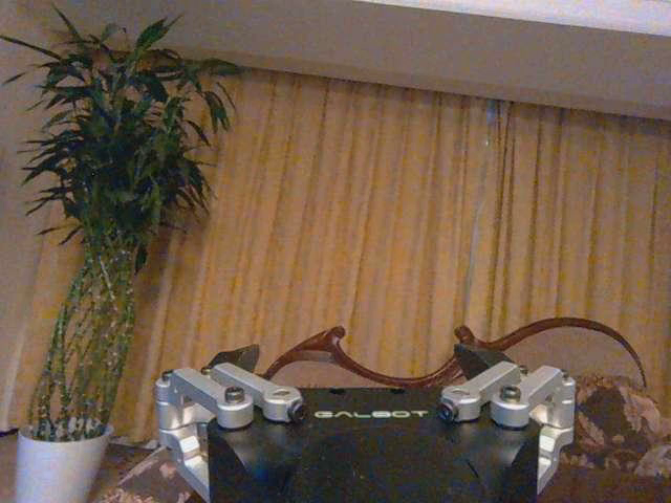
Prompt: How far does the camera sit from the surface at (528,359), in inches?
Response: 68.6 in.

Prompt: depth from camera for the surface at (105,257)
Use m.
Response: 1.721 m.

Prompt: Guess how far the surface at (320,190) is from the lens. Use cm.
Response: 243.2 cm.

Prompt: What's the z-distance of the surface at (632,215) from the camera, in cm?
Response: 241.0 cm.

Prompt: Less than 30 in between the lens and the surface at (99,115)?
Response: No.

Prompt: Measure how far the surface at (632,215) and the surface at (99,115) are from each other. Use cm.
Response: 282.8 cm.

